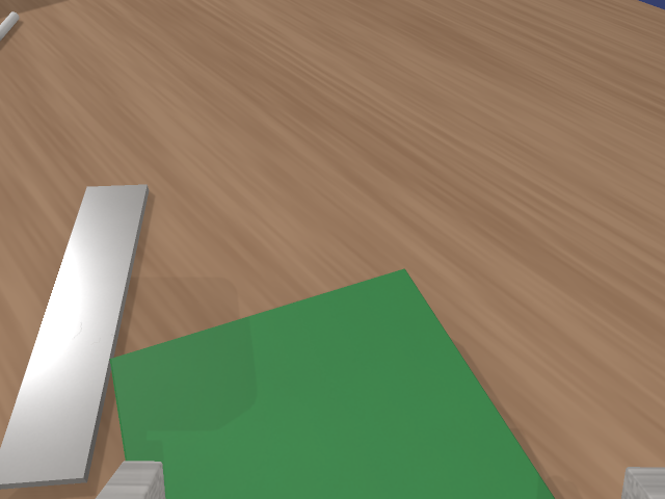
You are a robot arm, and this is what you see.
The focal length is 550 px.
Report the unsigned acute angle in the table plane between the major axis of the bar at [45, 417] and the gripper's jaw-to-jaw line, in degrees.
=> 84 degrees
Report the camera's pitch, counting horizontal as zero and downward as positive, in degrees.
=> 47 degrees
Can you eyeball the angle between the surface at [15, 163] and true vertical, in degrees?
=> 90 degrees
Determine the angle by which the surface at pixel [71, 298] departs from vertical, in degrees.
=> 90 degrees
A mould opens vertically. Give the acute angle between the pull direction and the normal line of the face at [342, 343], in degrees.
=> 0 degrees
